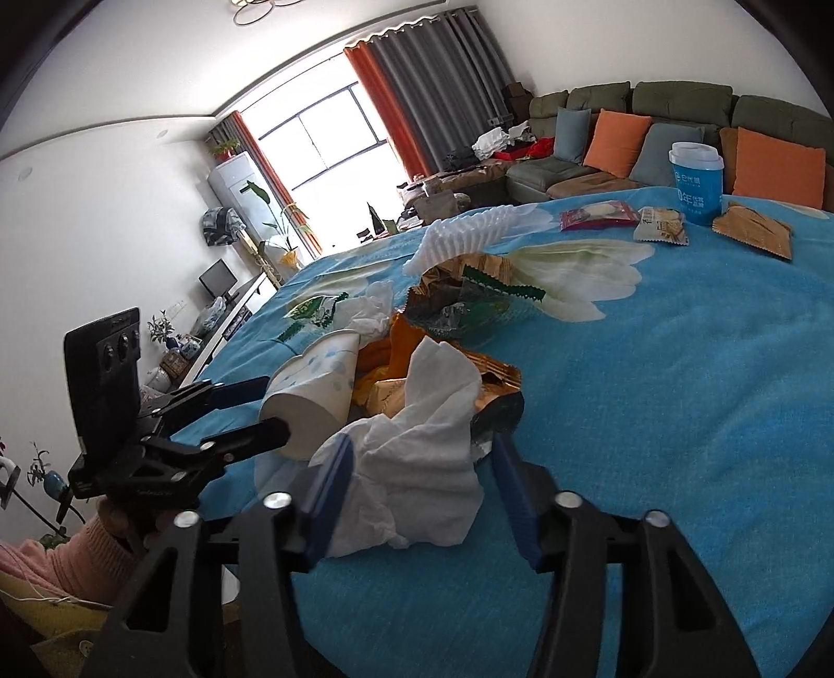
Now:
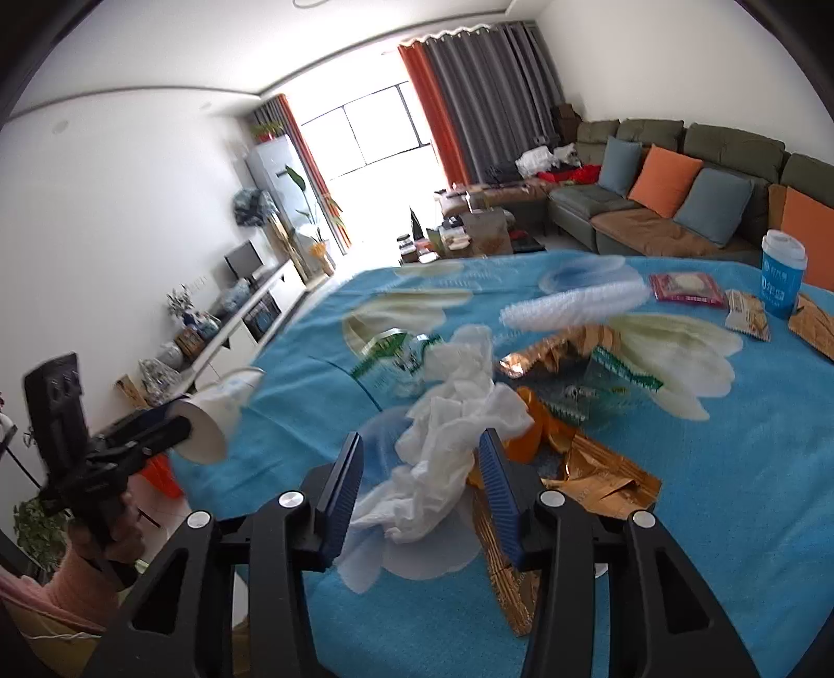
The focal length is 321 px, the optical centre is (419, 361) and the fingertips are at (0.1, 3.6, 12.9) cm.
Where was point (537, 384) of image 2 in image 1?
[424, 316]
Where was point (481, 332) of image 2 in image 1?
[384, 285]
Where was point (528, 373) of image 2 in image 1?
[410, 304]
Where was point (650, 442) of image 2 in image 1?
[535, 347]
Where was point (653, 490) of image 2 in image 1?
[516, 381]
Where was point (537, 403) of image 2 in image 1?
[405, 322]
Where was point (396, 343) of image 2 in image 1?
[313, 307]
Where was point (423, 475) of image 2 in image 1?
[301, 387]
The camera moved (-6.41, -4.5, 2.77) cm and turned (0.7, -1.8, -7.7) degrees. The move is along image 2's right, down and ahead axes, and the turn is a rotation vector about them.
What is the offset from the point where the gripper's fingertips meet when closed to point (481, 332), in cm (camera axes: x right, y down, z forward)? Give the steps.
Match in image 1: (384, 285)
Lens distortion: small
With the camera's turn undone = (384, 285) rotated by (-0.7, 1.8, 7.7) degrees = (404, 286)
Disparity in x = 404 − 481 = -77 px
Pixels from centre = 404 − 419 = -15 px
Depth = (focal length × move right − pixels from centre × move ahead) / disparity = (321 × (-6.41) − (-15) × 2.77) / (-77) = (-2057.61 − (-41.55)) / (-77) = -2016.06 / (-77) = 26.2 cm
Right of the camera = (x − centre x) × depth / focal length = (481 − 419) × 26.2 / 321 = 5.1 cm
Down from the camera = (y − centre y) × depth / focal length = (332 − 361) × 26.2 / 321 = -2.4 cm
Offset = (right, down, depth) − fingertips = (5.1, -2.4, 26.2) − (0.1, 3.6, 12.9) = (5.0, -6.0, 13.3) cm
Between the fingers? no
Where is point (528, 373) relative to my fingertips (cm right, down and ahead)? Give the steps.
Match in image 1: (410, 304)
Lens distortion: small
With the camera's turn undone = (410, 304) rotated by (-0.7, 1.8, 7.7) degrees = (428, 308)
Disparity in x = 428 − 528 = -100 px
Pixels from centre = 428 − 419 = 9 px
Depth = (focal length × move right − pixels from centre × move ahead) / disparity = (321 × (-6.41) − 9 × 2.77) / (-100) = (-2057.61 − 24.93) / (-100) = -2082.54 / (-100) = 20.8 cm
Right of the camera ≈ 7.3 cm
Down from the camera ≈ 0.8 cm
Offset = (right, down, depth) − fingertips = (7.3, 0.8, 20.8) − (0.1, 3.6, 12.9) = (7.2, -2.8, 7.9) cm
Between the fingers? no
